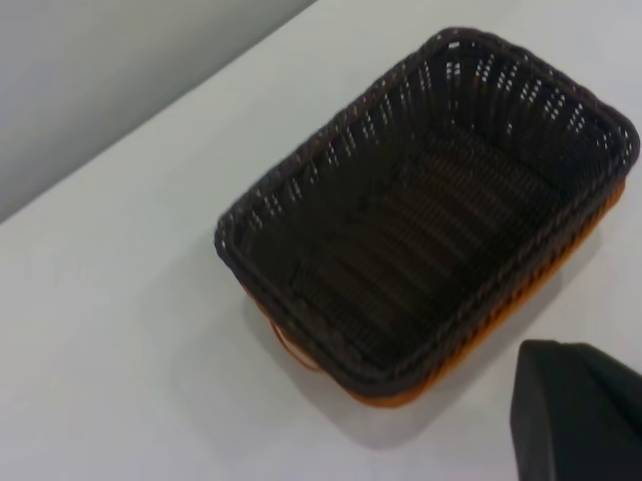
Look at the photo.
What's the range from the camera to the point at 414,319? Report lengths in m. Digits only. 0.532
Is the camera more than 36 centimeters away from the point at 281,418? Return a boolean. true
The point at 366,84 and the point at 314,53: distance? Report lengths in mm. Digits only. 85
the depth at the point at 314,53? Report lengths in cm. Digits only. 75.0
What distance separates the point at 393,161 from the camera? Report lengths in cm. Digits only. 61.0
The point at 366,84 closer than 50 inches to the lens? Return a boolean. true
